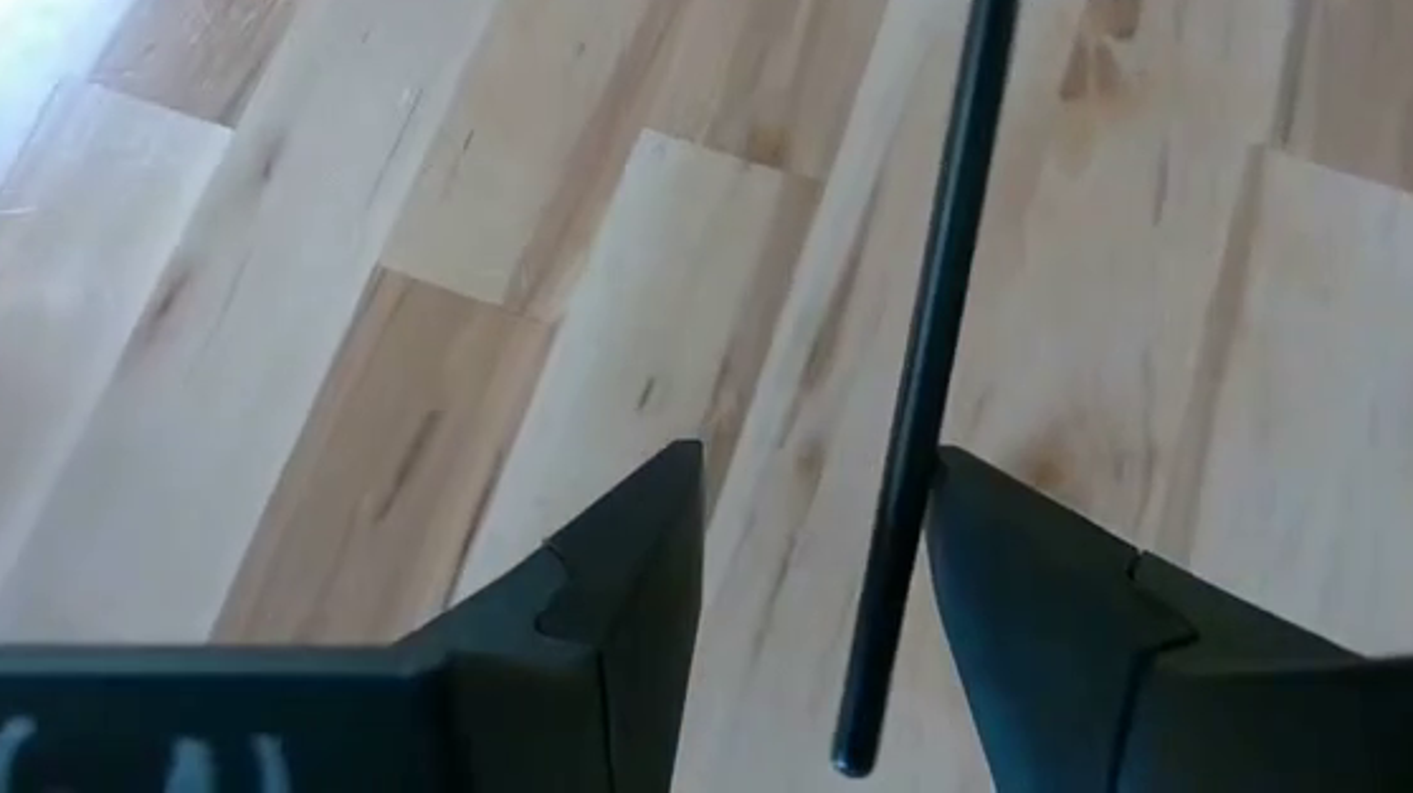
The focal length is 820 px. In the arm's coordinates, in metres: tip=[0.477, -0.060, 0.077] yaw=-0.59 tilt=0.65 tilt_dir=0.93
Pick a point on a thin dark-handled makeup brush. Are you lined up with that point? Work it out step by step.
Thin dark-handled makeup brush: pixel (981, 84)
Where the gripper would land if it went straight down: (794, 528)
Gap right in the picture ~ 0.019 m
Gap up in the picture ~ 0.049 m
Picture right, in the arm's axes = (cos(yaw), sin(yaw)) = (cos(-0.59), sin(-0.59)) = (0.831, -0.556)
Picture up, in the arm's axes = (-sin(yaw), cos(yaw)) = (0.556, 0.831)
Move = gap right * picture right + gap up * picture up = 0.019 * (0.831, -0.556) + 0.049 * (0.556, 0.831) = (0.043, 0.030) m
Goal = tip + move = (0.477, -0.060) + (0.043, 0.030) = (0.520, -0.030) m
Length of the move = sqrt(0.043**2 + 0.030**2) = 0.052 m
Lined up (within 0.02 m)? 0.052 >= 0.02, so no
